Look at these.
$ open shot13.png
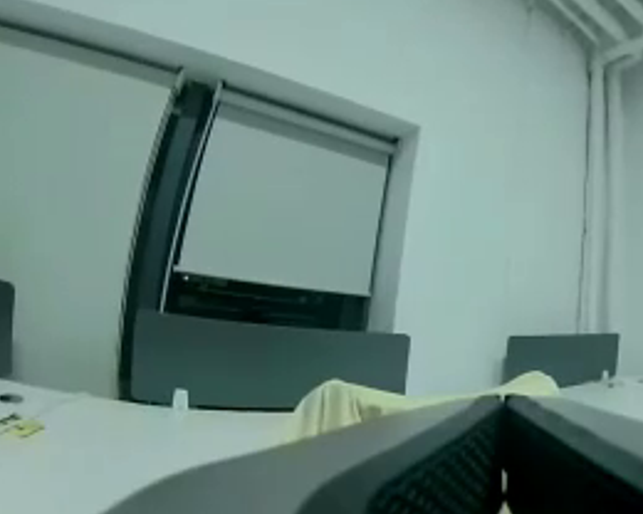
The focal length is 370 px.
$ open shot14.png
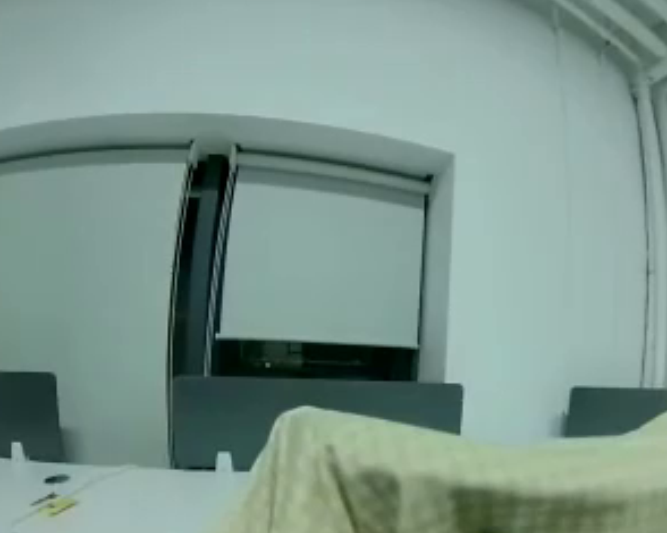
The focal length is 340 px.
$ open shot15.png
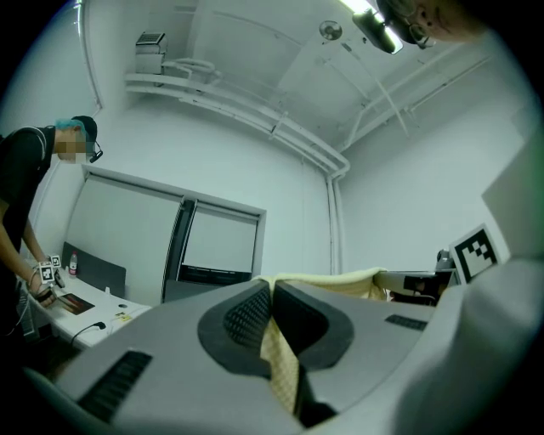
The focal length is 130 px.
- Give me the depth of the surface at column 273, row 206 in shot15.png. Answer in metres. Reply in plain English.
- Close to 1.40 meters.
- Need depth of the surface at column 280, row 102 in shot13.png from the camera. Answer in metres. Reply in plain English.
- Around 1.36 meters.
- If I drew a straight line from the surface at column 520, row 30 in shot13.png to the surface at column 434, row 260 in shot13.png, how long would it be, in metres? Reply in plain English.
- Roughly 1.29 meters in a straight line.
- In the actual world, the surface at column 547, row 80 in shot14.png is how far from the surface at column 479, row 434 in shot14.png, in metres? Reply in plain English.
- About 1.51 meters, straight-line.
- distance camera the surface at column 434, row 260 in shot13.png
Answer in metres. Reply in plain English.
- 1.33 meters.
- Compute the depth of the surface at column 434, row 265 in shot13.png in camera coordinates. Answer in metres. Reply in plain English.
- Somewhere near 1.33 meters.
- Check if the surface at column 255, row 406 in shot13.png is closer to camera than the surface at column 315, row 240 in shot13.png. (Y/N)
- Y
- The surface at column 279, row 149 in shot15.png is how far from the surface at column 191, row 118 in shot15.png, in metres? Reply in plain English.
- The distance is about 1.25 meters.
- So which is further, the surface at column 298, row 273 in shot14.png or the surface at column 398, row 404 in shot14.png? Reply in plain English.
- That would be the surface at column 298, row 273 in shot14.png.
